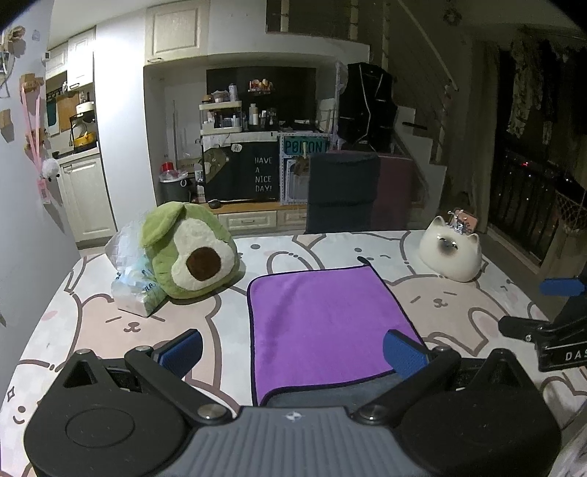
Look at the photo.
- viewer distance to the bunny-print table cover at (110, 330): 429 mm
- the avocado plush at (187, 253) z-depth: 484 mm
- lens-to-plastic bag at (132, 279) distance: 443 mm
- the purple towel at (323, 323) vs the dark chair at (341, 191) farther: the dark chair
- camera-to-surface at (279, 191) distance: 2222 mm
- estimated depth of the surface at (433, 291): 557 mm
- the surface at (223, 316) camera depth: 487 mm
